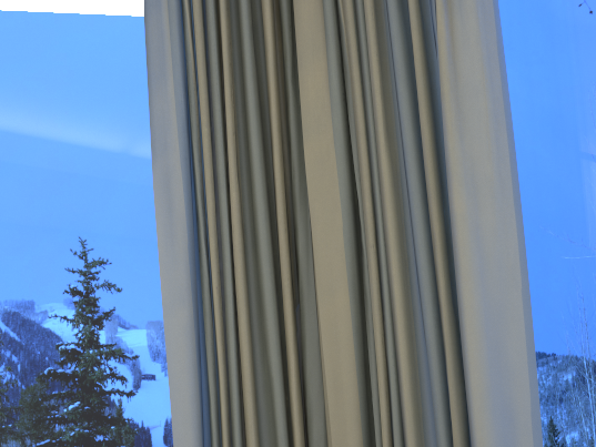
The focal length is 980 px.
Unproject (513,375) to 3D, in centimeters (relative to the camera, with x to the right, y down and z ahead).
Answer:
(28, 20, 129)

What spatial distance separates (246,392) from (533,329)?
1.44ft

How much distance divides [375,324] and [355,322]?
3 centimetres

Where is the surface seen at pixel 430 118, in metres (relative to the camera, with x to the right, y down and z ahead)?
(0.18, -0.15, 1.41)

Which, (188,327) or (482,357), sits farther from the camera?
(188,327)

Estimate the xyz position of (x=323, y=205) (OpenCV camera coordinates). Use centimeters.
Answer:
(4, -3, 149)

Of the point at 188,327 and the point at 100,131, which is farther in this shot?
the point at 100,131

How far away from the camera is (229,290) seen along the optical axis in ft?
4.99

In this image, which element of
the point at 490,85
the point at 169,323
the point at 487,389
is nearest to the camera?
the point at 487,389

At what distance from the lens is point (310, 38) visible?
155cm

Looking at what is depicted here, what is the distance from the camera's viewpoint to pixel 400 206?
4.74 ft

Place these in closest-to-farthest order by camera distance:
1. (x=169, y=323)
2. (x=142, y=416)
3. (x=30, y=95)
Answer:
1. (x=169, y=323)
2. (x=142, y=416)
3. (x=30, y=95)

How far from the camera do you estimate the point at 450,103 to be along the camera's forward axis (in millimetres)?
1357

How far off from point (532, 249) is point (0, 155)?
35.2 inches

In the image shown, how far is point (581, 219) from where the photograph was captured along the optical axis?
4.48 feet

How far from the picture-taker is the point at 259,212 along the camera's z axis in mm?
1548

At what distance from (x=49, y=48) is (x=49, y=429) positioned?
2.18ft

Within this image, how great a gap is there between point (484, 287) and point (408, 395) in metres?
0.19

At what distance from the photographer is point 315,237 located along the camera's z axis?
4.87ft

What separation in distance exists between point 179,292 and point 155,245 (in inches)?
6.7

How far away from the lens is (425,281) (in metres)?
1.39

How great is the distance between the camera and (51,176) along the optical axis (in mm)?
1670

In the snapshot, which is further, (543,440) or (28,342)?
(28,342)
